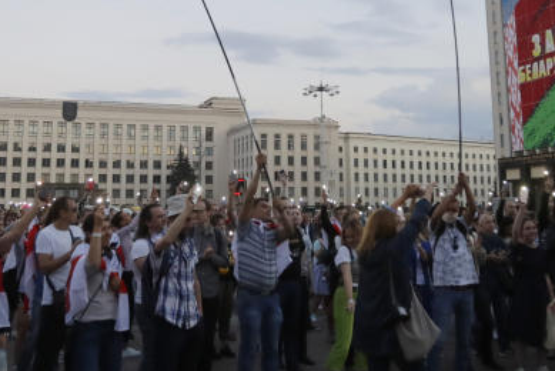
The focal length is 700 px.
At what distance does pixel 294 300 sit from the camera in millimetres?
8362

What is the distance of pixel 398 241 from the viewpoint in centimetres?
576

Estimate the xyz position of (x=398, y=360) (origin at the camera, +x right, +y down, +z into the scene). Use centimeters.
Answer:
(99, 140, 566)

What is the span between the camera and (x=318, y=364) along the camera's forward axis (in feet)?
32.5

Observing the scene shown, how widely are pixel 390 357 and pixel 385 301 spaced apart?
0.45 metres

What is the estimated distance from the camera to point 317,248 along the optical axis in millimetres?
11229

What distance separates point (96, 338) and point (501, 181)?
64932mm

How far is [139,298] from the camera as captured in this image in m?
6.66

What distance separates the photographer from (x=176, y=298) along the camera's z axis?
590 cm

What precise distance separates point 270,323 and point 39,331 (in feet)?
7.44

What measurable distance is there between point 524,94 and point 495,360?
62886 millimetres

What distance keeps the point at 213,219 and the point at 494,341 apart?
5.35m

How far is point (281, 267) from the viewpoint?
25.4ft

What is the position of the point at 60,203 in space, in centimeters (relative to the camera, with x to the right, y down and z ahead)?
(-201, 16, 660)

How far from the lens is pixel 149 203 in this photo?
666 centimetres

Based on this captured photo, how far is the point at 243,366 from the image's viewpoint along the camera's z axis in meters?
7.14

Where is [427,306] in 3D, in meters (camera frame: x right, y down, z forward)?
(1.81, 1.44, 8.36)
